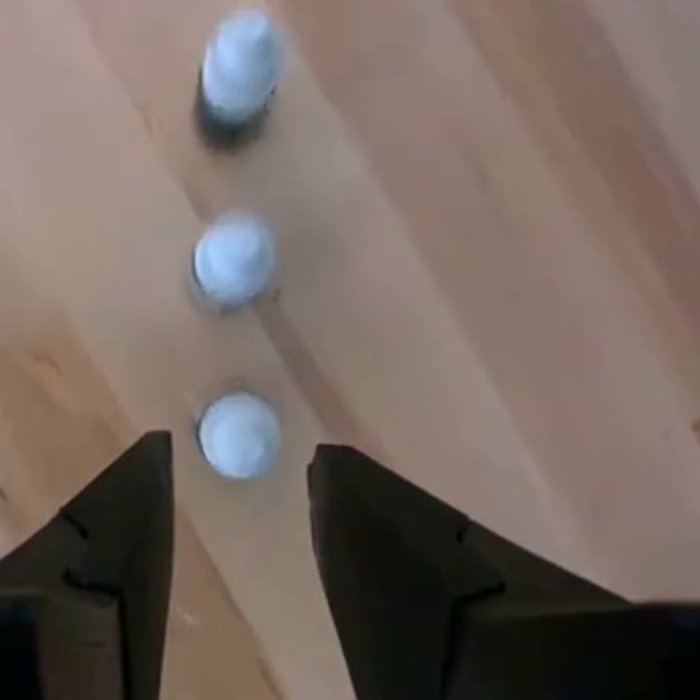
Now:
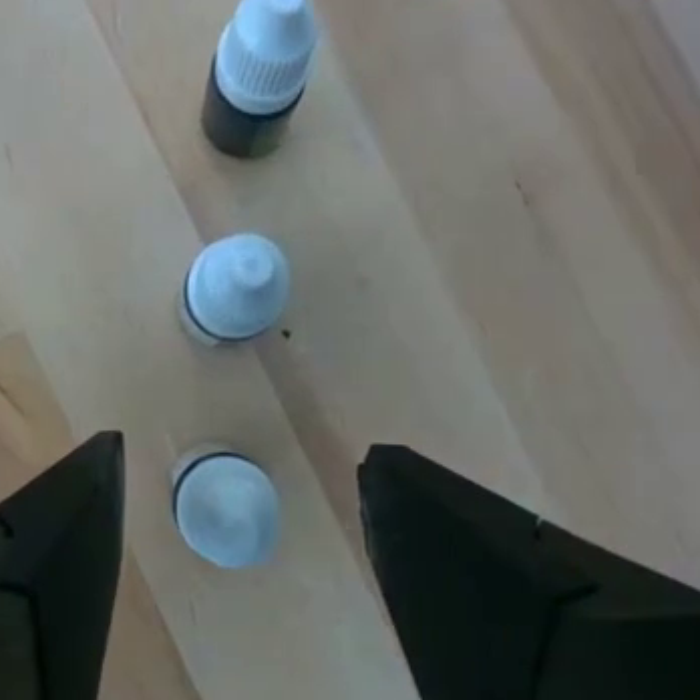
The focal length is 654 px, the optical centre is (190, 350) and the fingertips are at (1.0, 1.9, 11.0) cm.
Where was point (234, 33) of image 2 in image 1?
[215, 57]
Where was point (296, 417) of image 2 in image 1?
[291, 362]
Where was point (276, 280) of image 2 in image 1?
[266, 255]
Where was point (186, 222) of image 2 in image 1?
[186, 207]
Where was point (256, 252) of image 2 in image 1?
[249, 235]
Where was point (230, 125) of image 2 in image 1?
[215, 129]
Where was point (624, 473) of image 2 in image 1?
[570, 390]
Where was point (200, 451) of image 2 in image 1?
[215, 394]
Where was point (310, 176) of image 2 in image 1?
[289, 160]
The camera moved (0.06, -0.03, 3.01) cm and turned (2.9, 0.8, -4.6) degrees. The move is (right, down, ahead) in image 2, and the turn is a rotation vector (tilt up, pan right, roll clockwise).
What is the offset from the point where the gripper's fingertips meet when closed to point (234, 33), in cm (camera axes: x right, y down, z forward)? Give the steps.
Match in image 1: (215, 57)
Lens distortion: small
Corrected for the turn = (215, 57) rotated by (-2.9, -0.8, 4.6) degrees = (227, 99)
Parallax in y = 99 − 33 = 66 px
Pixels from centre = 99 − 350 = -251 px
Depth = (focal length × move down − pixels from centre × move ahead) ÷ parallax = (654 × (-0.03) − (-251) × 3.01) ÷ 66 = (-19.62 − (-755.51)) ÷ 66 = 735.89 ÷ 66 = 11.1 cm
Right of the camera = (x − centre x) × depth ÷ focal length = (234 − 190) × 11.1 ÷ 654 = 0.7 cm
Down from the camera = (y − centre y) × depth ÷ focal length = (33 − 350) × 11.1 ÷ 654 = -5.4 cm
From the fingertips = (right, down, depth) − fingertips = (0.7, -5.4, 11.1) − (1.0, 1.9, 11.0) = (-0.3, -7.3, 0.1) cm
Between the fingers? no
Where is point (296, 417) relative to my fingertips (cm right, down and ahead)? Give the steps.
Match in image 1: (291, 362)
Lens distortion: small
Corrected for the turn = (291, 362) rotated by (-2.9, -0.8, 4.6) degrees = (279, 403)
Parallax in x = 279 − 296 = -17 px
Pixels from centre = 279 − 190 = 89 px
Depth = (focal length × move right − pixels from centre × move ahead) ÷ parallax = (654 × 0.06 − 89 × 3.01) ÷ (-17) = (39.24 − 267.89) ÷ (-17) = -228.65 ÷ (-17) = 13.5 cm
Right of the camera = (x − centre x) × depth ÷ focal length = (296 − 190) × 13.5 ÷ 654 = 2.2 cm
Down from the camera = (y − centre y) × depth ÷ focal length = (417 − 350) × 13.5 ÷ 654 = 1.4 cm
From the fingertips = (right, down, depth) − fingertips = (2.2, 1.4, 13.5) − (1.0, 1.9, 11.0) = (1.2, -0.5, 2.5) cm
Between the fingers? no
